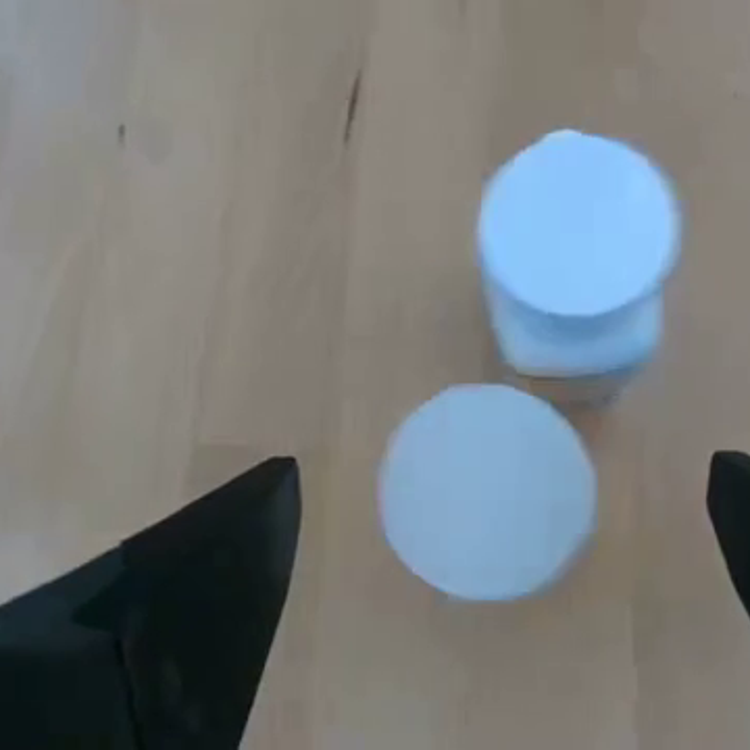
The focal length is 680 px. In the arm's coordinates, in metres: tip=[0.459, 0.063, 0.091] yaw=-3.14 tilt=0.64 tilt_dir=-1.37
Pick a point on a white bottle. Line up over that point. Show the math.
White bottle: at (576, 230)
Where the gripper would land: (521, 504)
Gap right in the image ≈ 0.012 m
Gap up in the image ≈ 0.051 m
Image right, in the arm's axes = (cos(yaw), sin(yaw)) = (cos(-3.14), sin(-3.14)) = (-1.000, -0.002)
Image up, in the arm's axes = (-sin(yaw), cos(yaw)) = (0.002, -1.000)
Move = gap right × image right + gap up × image up = 0.012 × (-1.000, -0.002) + 0.051 × (0.002, -1.000) = (-0.012, -0.051) m
Target = tip + move = (0.459, 0.063) + (-0.012, -0.051) = (0.447, 0.012) m
Length of the move = √((-0.012)² + (-0.051)²) = 0.052 m
Lined up already (within 0.02 m)? 0.052 ≥ 0.02, so no
